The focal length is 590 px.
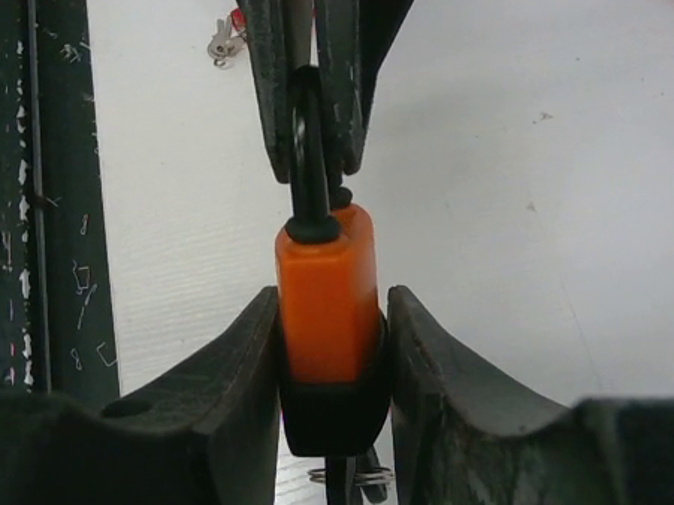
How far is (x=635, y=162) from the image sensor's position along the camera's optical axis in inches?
13.16

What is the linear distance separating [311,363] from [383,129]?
250mm

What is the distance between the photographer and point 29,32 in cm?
38.5

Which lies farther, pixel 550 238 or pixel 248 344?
pixel 550 238

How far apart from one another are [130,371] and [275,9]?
0.243 meters

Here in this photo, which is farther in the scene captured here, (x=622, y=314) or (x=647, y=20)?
(x=647, y=20)

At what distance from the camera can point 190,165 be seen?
341 millimetres

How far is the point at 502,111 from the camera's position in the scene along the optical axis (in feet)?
1.139

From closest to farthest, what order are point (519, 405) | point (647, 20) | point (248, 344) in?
point (519, 405), point (248, 344), point (647, 20)

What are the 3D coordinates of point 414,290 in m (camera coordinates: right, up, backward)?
(0.041, -0.020, -0.314)

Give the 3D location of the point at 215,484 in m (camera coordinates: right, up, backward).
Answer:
(-0.013, -0.024, -0.061)

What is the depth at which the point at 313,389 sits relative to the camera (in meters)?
0.118

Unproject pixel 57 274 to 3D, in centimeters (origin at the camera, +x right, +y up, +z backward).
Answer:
(-16.2, -1.2, -33.9)

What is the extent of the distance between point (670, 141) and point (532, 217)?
0.326 ft

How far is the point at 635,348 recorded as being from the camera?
300 millimetres

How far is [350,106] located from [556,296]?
0.776 ft

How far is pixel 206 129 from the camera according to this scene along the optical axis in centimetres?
34.9

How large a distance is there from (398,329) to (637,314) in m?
0.240

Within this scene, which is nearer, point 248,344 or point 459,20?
point 248,344

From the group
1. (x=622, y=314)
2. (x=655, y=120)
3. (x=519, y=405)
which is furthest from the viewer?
(x=655, y=120)

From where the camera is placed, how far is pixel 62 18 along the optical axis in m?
0.396

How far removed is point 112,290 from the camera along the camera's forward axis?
318mm

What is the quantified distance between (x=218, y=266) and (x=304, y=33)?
216mm
